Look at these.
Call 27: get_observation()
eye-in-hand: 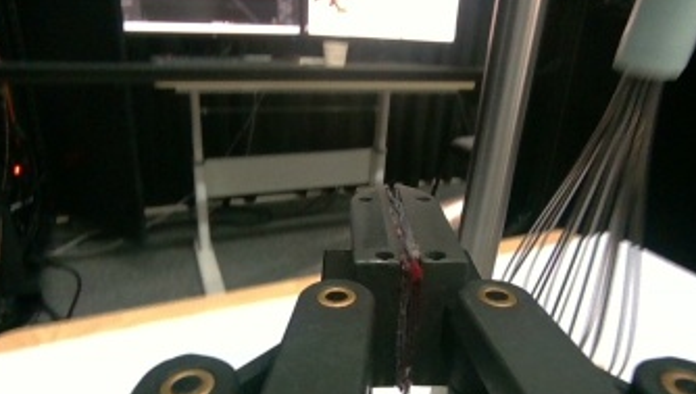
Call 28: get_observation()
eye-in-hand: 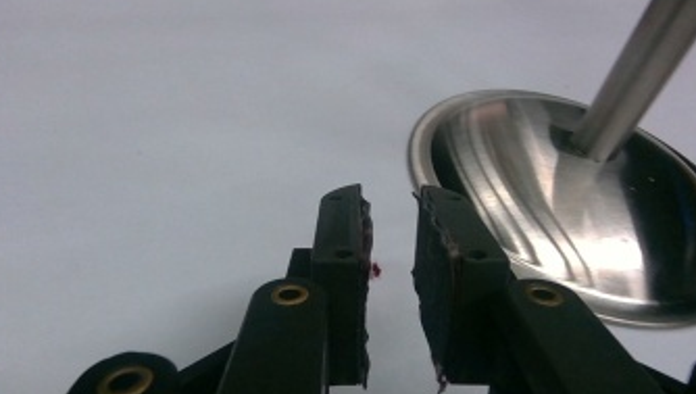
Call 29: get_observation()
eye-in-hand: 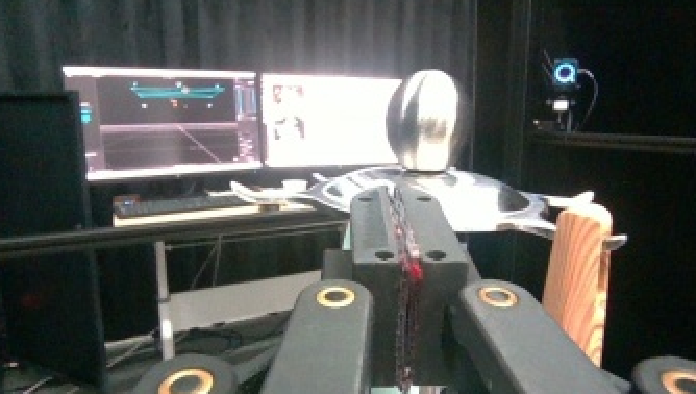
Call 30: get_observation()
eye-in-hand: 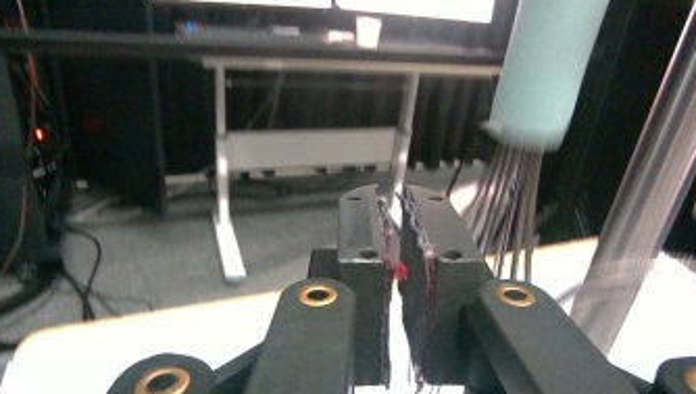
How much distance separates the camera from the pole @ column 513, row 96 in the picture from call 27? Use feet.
approximately 0.6 ft

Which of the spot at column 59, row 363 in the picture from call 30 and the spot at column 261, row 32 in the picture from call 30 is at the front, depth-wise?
the spot at column 59, row 363 in the picture from call 30

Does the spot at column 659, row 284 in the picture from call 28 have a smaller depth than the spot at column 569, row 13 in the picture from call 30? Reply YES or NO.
NO

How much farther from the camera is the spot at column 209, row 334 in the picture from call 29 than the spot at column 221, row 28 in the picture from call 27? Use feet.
2.0 ft

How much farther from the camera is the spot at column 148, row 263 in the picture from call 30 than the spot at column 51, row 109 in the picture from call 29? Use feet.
0.7 ft

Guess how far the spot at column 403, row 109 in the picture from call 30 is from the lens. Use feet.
approximately 5.9 ft

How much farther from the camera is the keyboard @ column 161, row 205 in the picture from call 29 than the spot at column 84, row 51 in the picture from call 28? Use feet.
3.9 ft

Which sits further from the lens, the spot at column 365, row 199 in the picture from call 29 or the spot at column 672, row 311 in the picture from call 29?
the spot at column 672, row 311 in the picture from call 29

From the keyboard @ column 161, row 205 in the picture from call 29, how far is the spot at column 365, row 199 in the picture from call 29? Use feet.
approximately 4.7 ft

